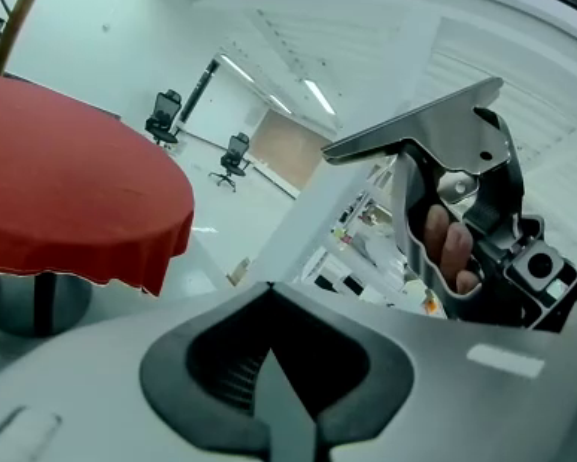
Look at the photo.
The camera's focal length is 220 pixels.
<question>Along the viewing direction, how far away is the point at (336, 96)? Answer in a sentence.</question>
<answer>The distance between the lens and the point at (336, 96) is 3.78 meters.</answer>
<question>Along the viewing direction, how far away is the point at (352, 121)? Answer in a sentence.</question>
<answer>The distance between the lens and the point at (352, 121) is 1.10 meters.</answer>
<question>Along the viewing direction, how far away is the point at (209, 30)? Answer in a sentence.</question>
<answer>The distance between the lens and the point at (209, 30) is 2.74 meters.</answer>
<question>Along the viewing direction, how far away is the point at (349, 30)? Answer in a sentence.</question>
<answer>The distance between the lens and the point at (349, 30) is 1.76 meters.</answer>
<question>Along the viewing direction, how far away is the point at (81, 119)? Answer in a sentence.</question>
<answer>The distance between the lens and the point at (81, 119) is 0.56 meters.</answer>
